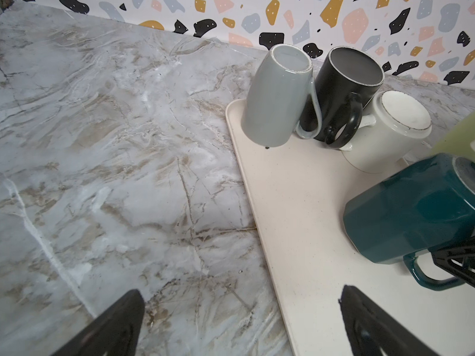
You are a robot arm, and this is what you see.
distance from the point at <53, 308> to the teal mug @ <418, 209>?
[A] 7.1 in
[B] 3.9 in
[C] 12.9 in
C
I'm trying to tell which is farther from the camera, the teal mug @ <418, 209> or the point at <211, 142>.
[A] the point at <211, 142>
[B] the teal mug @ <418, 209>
A
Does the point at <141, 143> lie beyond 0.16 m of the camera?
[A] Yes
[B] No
A
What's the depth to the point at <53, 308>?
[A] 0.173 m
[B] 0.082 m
A
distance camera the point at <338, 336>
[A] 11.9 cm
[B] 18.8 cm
B
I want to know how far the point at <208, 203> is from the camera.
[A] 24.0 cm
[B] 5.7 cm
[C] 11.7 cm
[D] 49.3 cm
A
